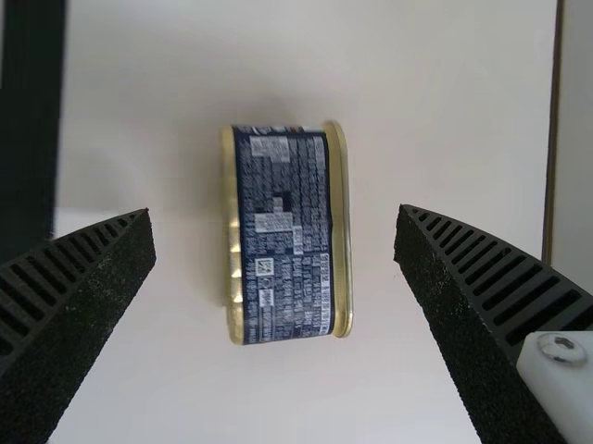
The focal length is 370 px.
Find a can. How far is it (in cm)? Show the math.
Pixel: (283, 236)
Endpoints: (282, 127), (290, 338)
Apparent size = √((290 − 282)² + (338 − 127)²) = 211 px
Physical size ≈ 8.4 cm
Depth = focal length × physical size / apparent size = 370 × 8.4 / 211 = 14.7 cm
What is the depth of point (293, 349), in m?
0.203
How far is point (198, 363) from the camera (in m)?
0.187
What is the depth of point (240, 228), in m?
0.136
